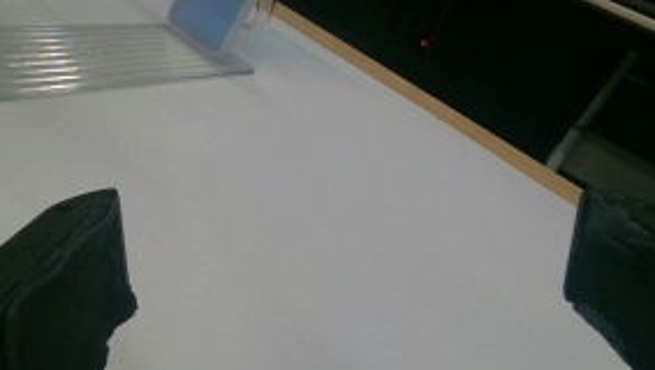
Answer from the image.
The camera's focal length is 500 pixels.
<question>Which is closer to the camera if you compare the point at (151, 188) and the tray at (42, 63)?</question>
<answer>point at (151, 188)</answer>
<question>Distance of the point at (352, 174) relative to the tray at (42, 63) in metres?</question>
<answer>0.217</answer>
<question>For my depth test, please say which of the point at (352, 174) and the point at (246, 311) is the farther object.</question>
<answer>point at (352, 174)</answer>
<question>How far does the point at (248, 100) lie from the point of view of this shot in metres?</question>
<answer>0.374</answer>
<question>So how far away from us is the point at (179, 26) in this picture in metres?</question>
<answer>0.416</answer>
